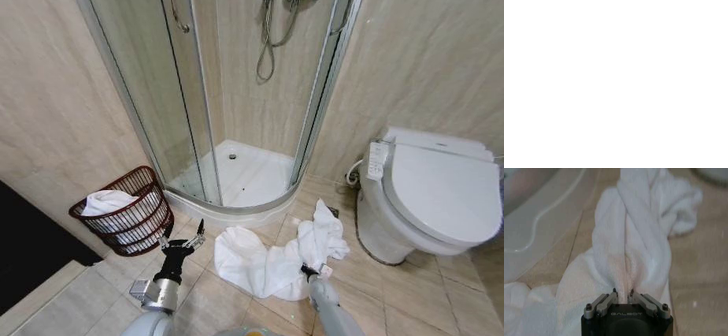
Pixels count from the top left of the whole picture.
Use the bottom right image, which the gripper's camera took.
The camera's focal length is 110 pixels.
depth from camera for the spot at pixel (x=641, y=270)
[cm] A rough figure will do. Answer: 22cm
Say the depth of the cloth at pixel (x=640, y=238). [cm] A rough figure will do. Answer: 26cm
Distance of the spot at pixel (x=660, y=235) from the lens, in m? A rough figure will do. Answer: 0.25m
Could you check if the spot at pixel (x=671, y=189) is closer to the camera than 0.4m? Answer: yes
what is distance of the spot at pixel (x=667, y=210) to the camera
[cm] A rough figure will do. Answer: 29cm
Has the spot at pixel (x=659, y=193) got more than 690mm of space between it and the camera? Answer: no
